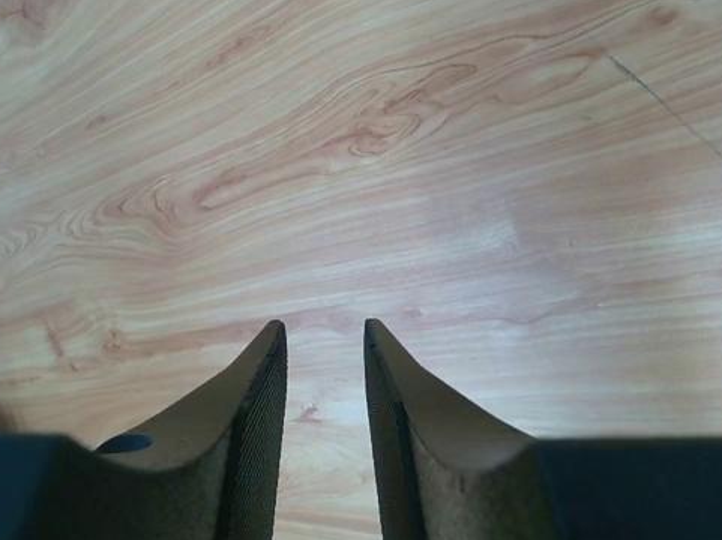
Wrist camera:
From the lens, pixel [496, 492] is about 4.4 cm away.
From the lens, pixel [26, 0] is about 43.7 cm away.
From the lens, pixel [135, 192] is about 42.1 cm away.
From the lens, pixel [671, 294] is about 26.2 cm away.
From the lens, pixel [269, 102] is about 34.5 cm away.
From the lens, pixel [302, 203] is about 34.9 cm away.
